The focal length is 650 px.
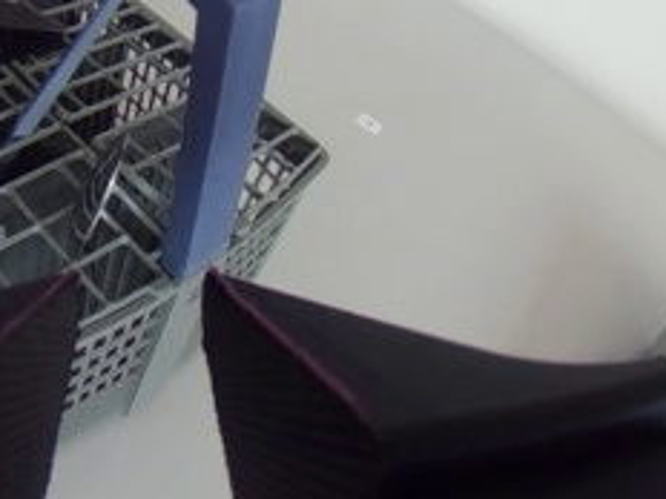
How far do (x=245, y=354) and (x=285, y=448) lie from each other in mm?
18

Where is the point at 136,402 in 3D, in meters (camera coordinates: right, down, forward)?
(-0.081, 0.068, 0.269)

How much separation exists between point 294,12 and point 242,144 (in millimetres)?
390

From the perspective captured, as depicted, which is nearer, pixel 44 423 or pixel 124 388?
pixel 44 423

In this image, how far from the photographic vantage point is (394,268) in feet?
1.267

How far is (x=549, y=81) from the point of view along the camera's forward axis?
614 millimetres

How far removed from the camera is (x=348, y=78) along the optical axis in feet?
1.597

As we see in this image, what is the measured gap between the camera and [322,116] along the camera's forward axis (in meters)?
0.449

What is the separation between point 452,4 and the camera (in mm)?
646

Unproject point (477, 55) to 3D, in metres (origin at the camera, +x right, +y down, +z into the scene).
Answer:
(0.142, -0.173, 0.588)

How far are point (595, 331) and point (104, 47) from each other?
0.353m

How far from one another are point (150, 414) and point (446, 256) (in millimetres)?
209

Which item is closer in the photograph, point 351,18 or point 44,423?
point 44,423

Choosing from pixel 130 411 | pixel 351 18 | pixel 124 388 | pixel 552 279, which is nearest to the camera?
pixel 124 388

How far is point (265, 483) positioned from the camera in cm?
8.0

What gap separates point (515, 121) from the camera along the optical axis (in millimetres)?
538

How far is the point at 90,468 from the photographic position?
0.252 m

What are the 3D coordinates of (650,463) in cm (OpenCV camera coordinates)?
(2.8, 1.9, 5.0)

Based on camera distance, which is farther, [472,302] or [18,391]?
[472,302]

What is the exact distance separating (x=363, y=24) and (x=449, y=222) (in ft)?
0.720

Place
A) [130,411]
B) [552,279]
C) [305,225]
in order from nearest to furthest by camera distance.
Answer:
[130,411]
[305,225]
[552,279]

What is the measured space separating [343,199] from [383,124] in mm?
90

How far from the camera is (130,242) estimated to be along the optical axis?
0.192 meters
